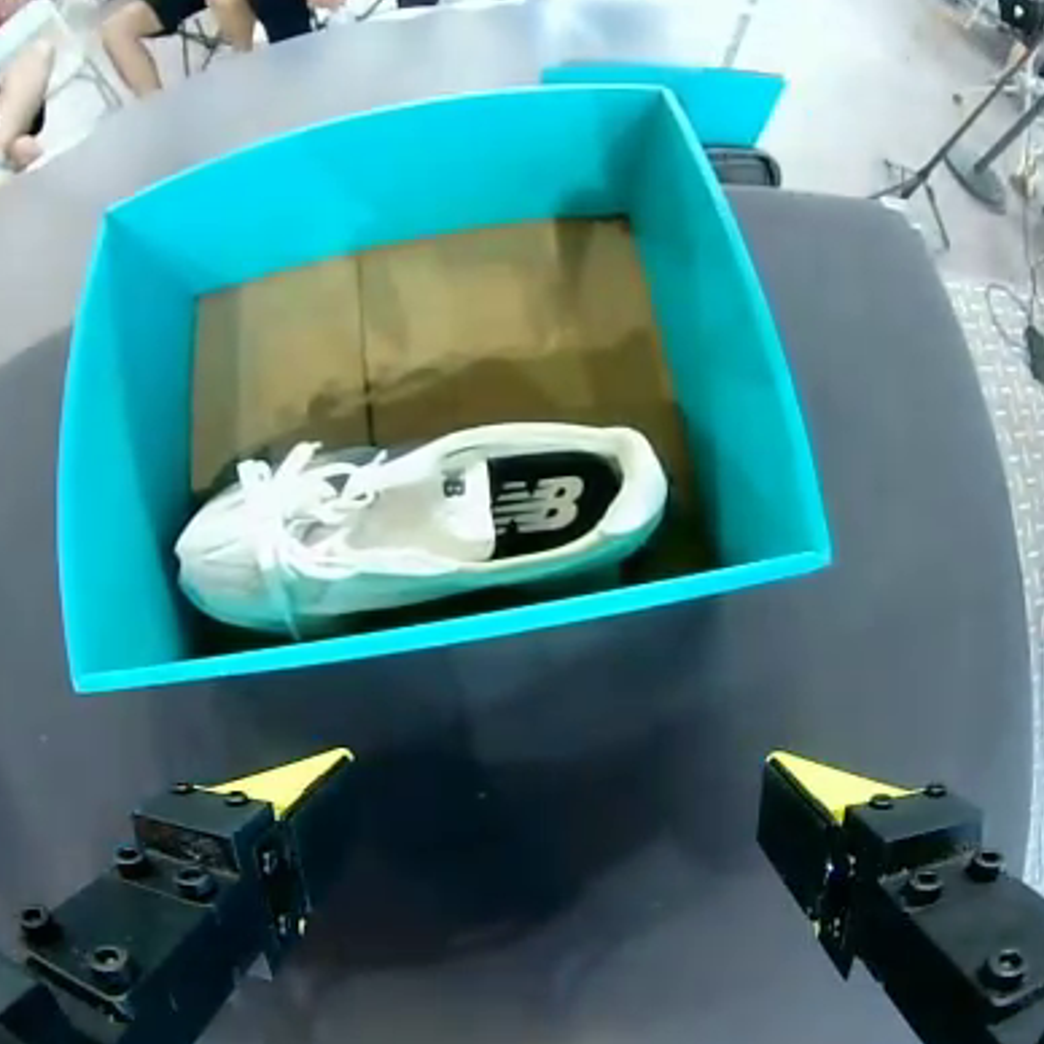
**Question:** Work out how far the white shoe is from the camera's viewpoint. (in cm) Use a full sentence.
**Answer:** The white shoe lies at roughly 26.2cm from the camera.

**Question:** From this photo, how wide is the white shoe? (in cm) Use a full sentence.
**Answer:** The span of the white shoe from edge to edge is 7.6cm.

